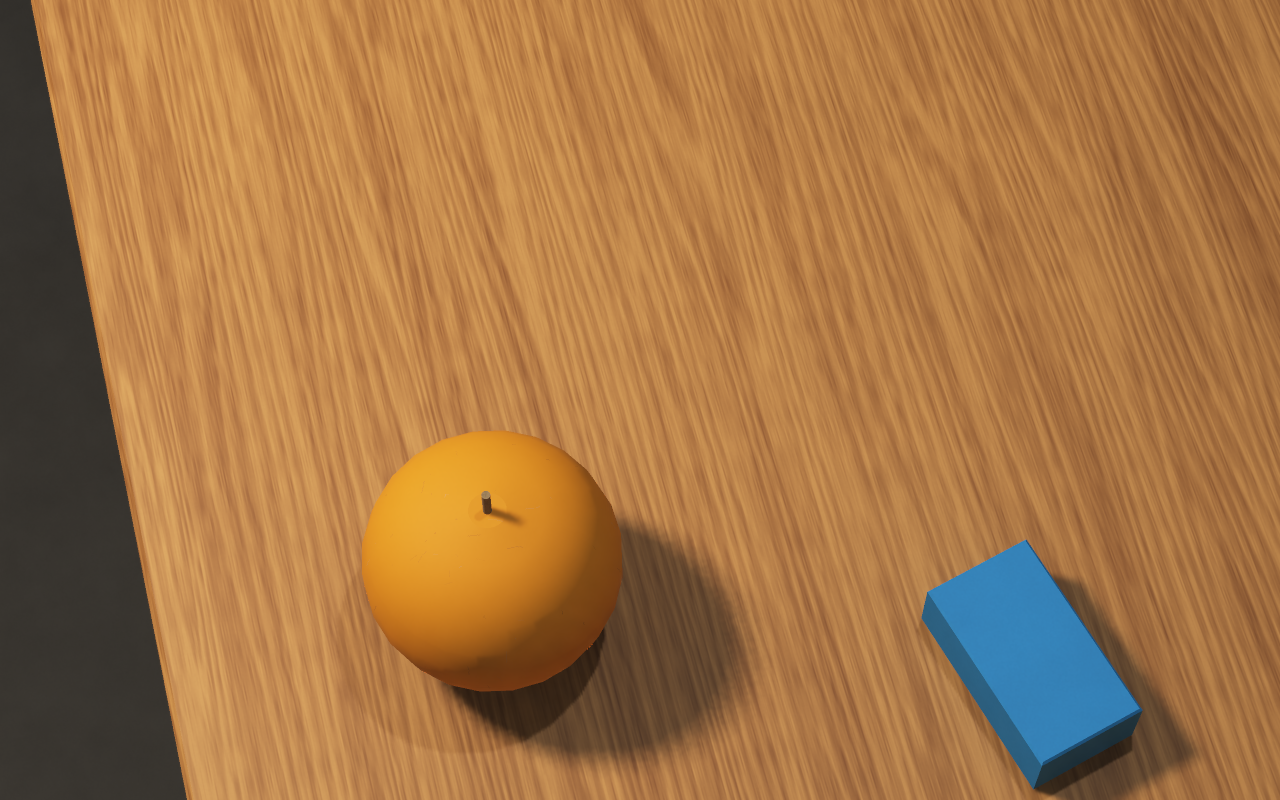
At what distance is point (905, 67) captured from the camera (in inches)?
37.89

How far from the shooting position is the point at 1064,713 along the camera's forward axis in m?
0.838

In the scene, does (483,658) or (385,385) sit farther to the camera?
(385,385)

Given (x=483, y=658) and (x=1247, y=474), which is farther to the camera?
(x=1247, y=474)

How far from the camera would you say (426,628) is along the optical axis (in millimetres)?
817

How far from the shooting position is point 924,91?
958 mm

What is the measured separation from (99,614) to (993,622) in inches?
32.98

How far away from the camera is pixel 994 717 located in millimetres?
852

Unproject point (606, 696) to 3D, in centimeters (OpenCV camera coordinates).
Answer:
(-1.0, 8.7, 86.3)

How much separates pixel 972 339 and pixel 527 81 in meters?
0.170

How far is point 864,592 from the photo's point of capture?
0.878 metres

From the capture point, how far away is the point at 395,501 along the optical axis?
826mm

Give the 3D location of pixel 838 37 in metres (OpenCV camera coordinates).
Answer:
(0.065, -0.119, 0.968)

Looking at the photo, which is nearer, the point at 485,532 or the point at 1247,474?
the point at 485,532

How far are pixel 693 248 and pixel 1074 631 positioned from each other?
178 millimetres

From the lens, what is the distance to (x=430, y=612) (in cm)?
81.4

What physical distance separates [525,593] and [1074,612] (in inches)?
6.44
